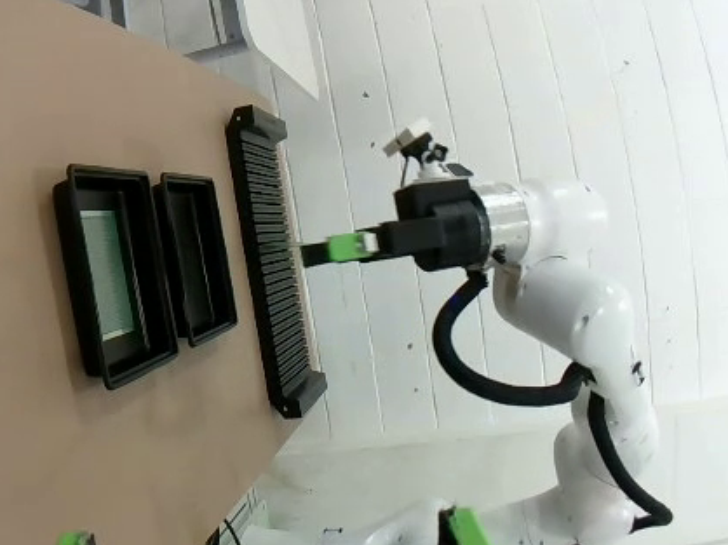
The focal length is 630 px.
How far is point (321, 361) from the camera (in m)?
2.183
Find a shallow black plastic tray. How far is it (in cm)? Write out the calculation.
Pixel: (112, 195)
Endpoints: (97, 168), (134, 379)
Apparent size = sqrt((134 - 97)**2 + (379 - 168)**2) = 214 px
Physical size ~ 19.1 cm
Distance = focal length * physical size / apparent size = 630 * 19.1 / 214 = 56.2 cm
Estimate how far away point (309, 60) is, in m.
1.521
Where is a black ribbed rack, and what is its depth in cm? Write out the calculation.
Pixel: (295, 387)
Endpoints: (251, 107), (300, 416)
Apparent size = sqrt((300 - 251)**2 + (416 - 107)**2) = 313 px
Physical size ~ 47.4 cm
Distance = focal length * physical size / apparent size = 630 * 47.4 / 313 = 95.4 cm
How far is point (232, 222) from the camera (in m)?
0.884
